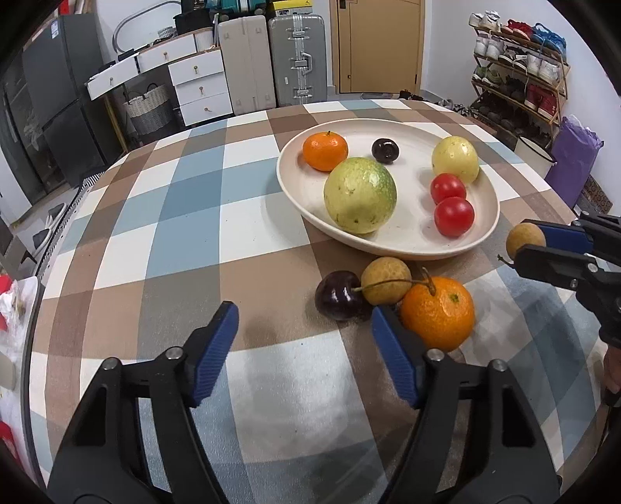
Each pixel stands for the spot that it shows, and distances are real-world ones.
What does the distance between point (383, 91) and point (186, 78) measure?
1.956 meters

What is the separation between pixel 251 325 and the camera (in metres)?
0.154

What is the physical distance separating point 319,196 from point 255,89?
1.713 meters

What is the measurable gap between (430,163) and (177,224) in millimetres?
300

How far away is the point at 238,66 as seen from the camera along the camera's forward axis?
4.323 ft

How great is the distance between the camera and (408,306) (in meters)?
0.126

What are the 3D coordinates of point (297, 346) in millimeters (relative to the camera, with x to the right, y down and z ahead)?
(-4, 66, 142)

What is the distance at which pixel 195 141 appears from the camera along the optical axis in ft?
1.165

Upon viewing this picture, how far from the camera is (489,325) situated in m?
0.133

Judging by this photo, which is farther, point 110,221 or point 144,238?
point 110,221

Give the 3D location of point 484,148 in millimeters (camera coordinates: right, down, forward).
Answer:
(321, -169, 309)

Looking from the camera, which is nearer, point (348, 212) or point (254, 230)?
point (348, 212)

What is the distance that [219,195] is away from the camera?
248 millimetres

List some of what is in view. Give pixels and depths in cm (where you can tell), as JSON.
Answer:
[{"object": "yellow fruit", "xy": [455, 159], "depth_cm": 19.4}, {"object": "plate", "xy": [287, 182]}, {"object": "checked cloth", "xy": [186, 217], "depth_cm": 22.8}, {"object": "tangerine", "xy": [325, 152], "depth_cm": 23.3}, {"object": "purple bag", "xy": [575, 163]}, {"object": "dark cherry", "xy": [385, 150], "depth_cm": 24.2}]

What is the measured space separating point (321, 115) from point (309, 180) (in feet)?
0.688

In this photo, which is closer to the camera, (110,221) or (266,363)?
(266,363)

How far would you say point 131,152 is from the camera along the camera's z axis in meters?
0.382

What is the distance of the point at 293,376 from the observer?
129 mm
